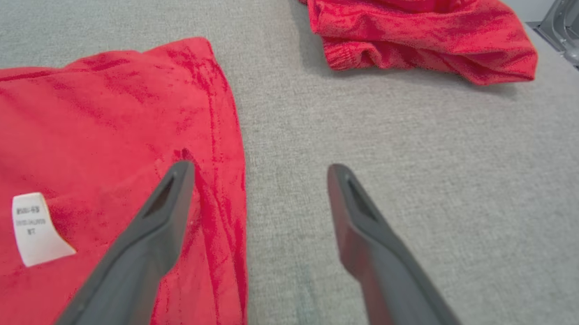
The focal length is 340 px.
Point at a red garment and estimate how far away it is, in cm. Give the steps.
Position in the image: (403, 15)
Edge pixels: (307, 5), (528, 38)
Size in the image = √((528 − 307)² + (38 − 5)²) = 223 px
Actual size ≈ 14.1 cm
Distance = focal length × actual size / size in the image = 340 × 14.1 / 223 = 21.5 cm
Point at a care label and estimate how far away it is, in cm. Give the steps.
Position in the image: (43, 247)
Edge pixels: (31, 193), (50, 260)
Size in the image = √((50 − 31)² + (260 − 193)²) = 70 px
Actual size ≈ 3.0 cm
Distance = focal length × actual size / size in the image = 340 × 3.0 / 70 = 14.6 cm
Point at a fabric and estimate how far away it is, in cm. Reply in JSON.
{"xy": [546, 215], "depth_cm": 17.3}
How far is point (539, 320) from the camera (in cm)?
14.2
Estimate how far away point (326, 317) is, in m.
0.142
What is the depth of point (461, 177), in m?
0.186
